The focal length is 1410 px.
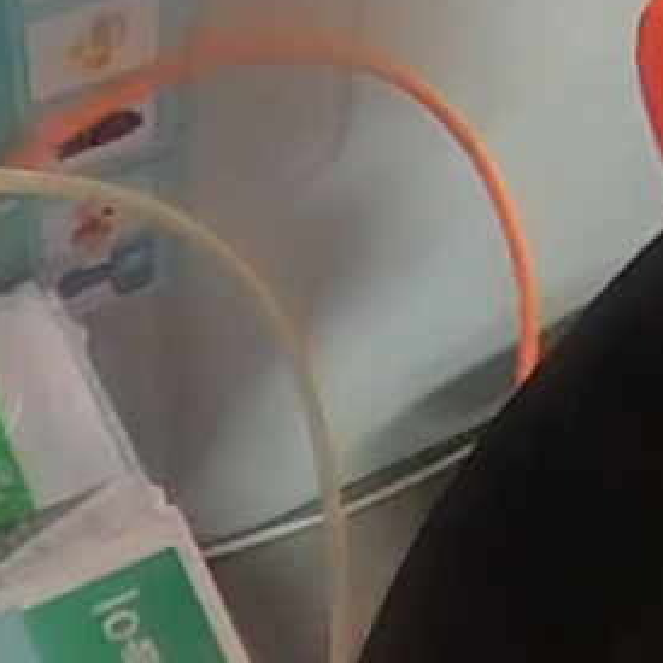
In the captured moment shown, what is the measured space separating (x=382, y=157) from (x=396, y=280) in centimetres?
21.0

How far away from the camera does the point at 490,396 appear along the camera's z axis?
1540 mm

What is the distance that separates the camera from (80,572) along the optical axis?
737 mm

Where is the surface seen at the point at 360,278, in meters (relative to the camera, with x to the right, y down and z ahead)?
(0.023, -0.043, 1.160)

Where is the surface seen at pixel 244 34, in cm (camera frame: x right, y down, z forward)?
(-4.6, -15.7, 75.0)

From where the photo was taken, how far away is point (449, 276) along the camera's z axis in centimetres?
122.8

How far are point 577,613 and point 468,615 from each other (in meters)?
0.04

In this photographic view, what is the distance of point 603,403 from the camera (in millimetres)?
507

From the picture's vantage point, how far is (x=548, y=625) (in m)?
0.51

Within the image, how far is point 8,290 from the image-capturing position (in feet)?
2.66

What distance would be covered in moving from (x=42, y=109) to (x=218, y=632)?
282 mm

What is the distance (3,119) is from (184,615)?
26.9cm

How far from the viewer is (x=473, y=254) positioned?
1213 millimetres

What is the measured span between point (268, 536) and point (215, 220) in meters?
0.63

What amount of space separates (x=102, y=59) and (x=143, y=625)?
28.9 centimetres

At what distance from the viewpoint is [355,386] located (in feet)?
4.38

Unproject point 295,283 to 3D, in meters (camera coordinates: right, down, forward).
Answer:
(-0.029, -0.037, 1.103)

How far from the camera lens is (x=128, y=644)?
2.379ft
